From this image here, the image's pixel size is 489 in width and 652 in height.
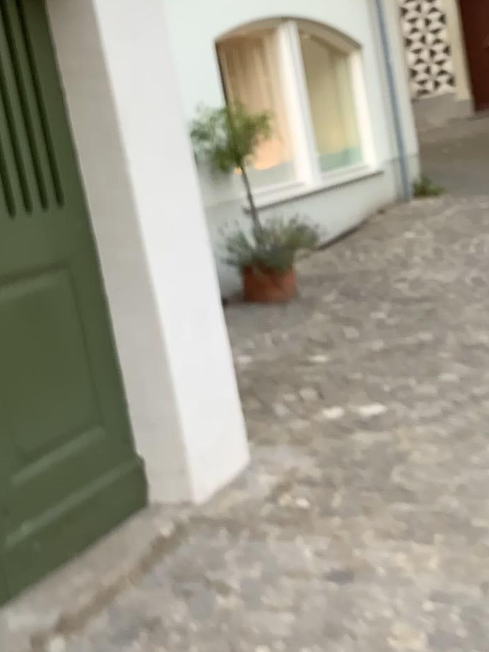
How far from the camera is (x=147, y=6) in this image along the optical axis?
155 inches

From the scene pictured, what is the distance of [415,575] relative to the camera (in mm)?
3168

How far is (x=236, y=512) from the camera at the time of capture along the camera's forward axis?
12.6ft

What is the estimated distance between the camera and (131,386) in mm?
3875

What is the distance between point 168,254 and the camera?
12.7 ft

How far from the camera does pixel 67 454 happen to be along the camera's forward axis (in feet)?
11.9

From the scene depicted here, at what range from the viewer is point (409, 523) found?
3.55 meters

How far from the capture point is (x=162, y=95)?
3948mm

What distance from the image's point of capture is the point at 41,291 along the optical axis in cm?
361
